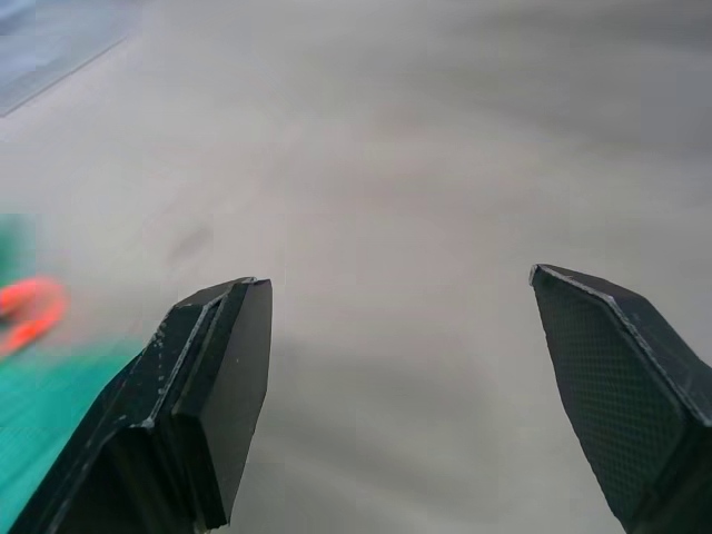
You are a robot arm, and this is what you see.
[INFO] measured distance the surface at (169, 317) to the surface at (164, 505) (centimeters): 2.7
[INFO] depth to the surface at (169, 317) (centimeters): 6.9
[INFO] viewer distance to the surface at (561, 305) (centimeters): 8.6
[INFO] the surface at (226, 477) depth (from camera) (centimeters): 6.6
[INFO] the surface at (164, 505) camera range (centimeters): 6.0
[INFO] the surface at (622, 417) depth estimate (centimeters): 6.7
